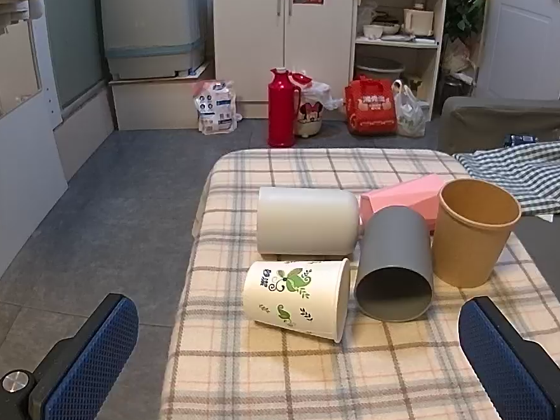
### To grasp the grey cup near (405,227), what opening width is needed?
6.5 cm

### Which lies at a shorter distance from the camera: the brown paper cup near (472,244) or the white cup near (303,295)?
the white cup

